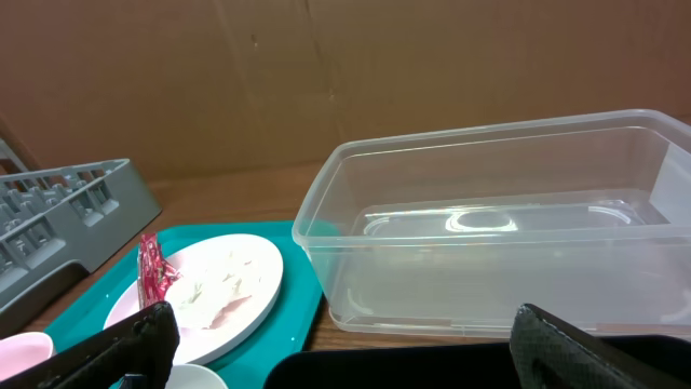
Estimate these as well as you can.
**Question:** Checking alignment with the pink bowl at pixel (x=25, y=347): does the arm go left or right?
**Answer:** left

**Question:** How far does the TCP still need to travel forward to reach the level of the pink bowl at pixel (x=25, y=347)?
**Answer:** 16.0cm

